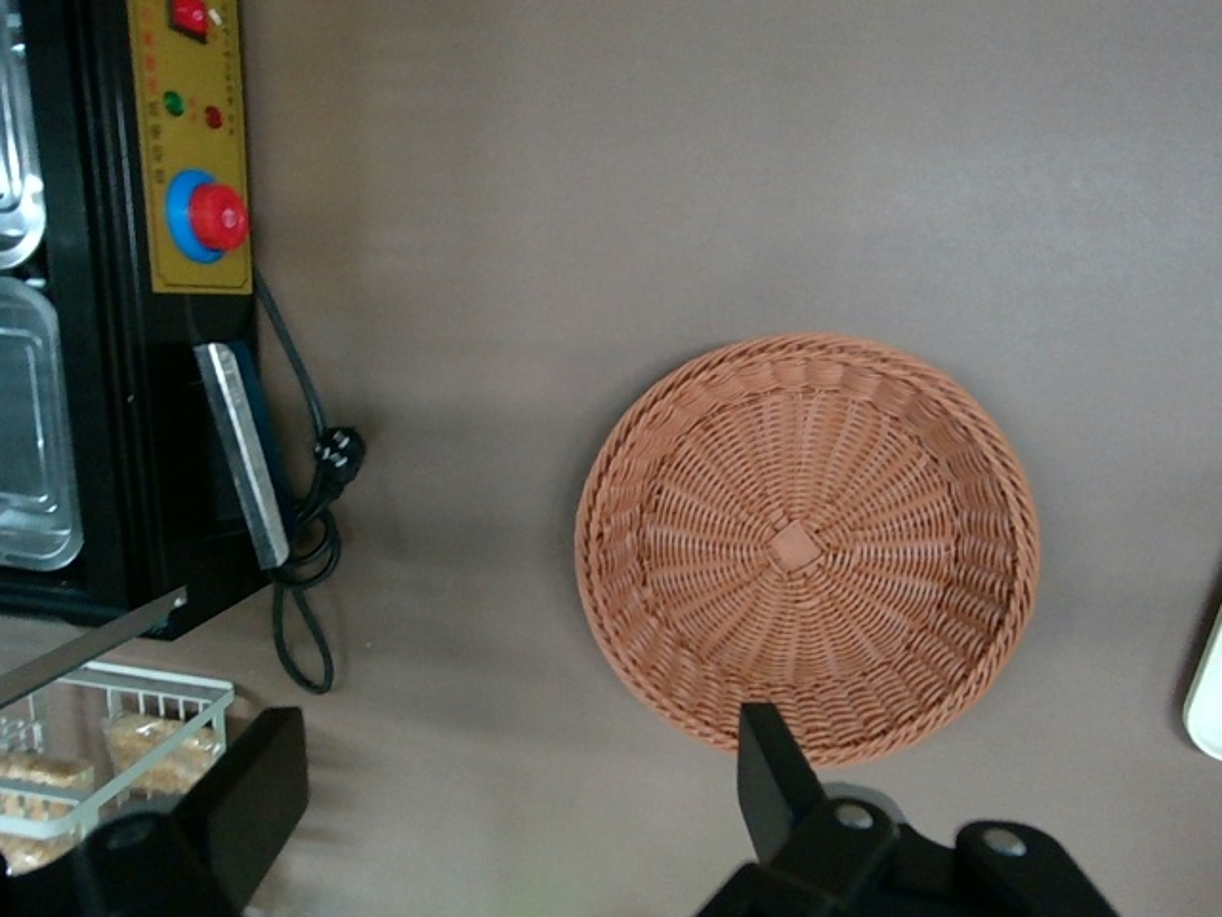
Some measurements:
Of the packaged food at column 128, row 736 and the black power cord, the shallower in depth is the black power cord.
